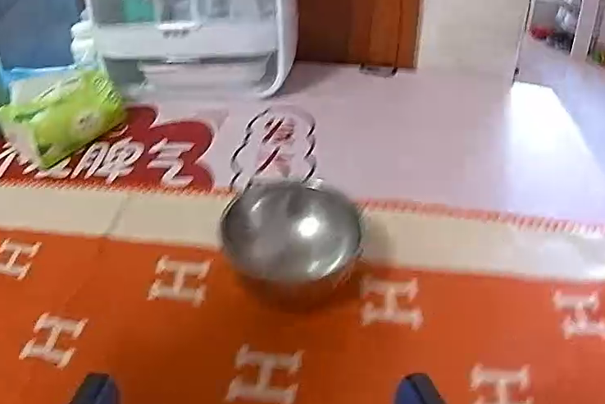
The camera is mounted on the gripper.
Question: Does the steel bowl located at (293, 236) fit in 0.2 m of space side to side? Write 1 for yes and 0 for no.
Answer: 1

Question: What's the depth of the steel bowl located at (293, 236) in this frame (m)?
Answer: 0.392 m.

